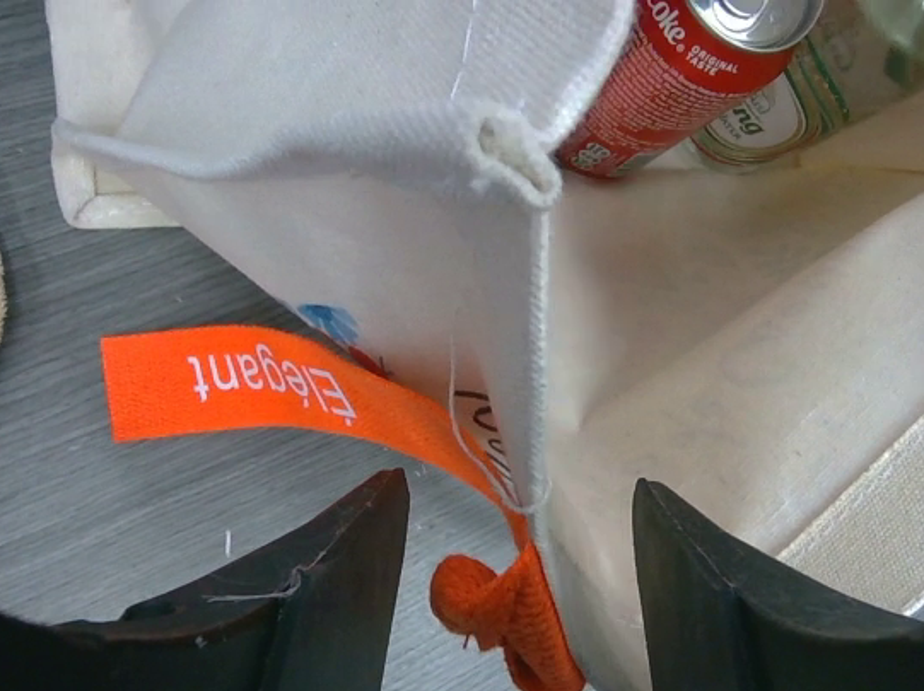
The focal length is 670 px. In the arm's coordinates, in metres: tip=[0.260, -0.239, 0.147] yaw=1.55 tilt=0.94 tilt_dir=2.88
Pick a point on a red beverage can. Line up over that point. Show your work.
Red beverage can: pixel (695, 58)
Where the gripper would land: (419, 459)
Error right in the image ≈ 0.062 m
Error up in the image ≈ 0.124 m
Image right, in the arm's axes = (cos(yaw), sin(yaw)) = (cos(1.55), sin(1.55)) = (0.021, 1.000)
Image up, in the arm's axes = (-sin(yaw), cos(yaw)) = (-1.000, 0.021)
Move = error right * image right + error up * image up = 0.062 * (0.021, 1.000) + 0.124 * (-1.000, 0.021) = (-0.123, 0.065) m
Goal = tip + move = (0.260, -0.239) + (-0.123, 0.065) = (0.137, -0.174) m
Distance to move = sqrt((-0.123)^2 + 0.065^2) = 0.139 m
Already lined up (within 0.02 m)? 0.139 >= 0.02, so no
